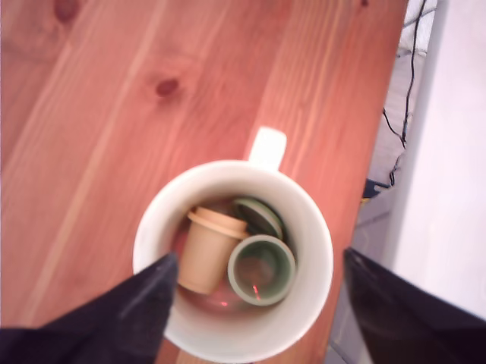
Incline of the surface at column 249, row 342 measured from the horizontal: 82 degrees
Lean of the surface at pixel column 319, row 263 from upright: 12 degrees
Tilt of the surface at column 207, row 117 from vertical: 90 degrees
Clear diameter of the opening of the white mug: 76mm
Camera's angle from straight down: 13 degrees
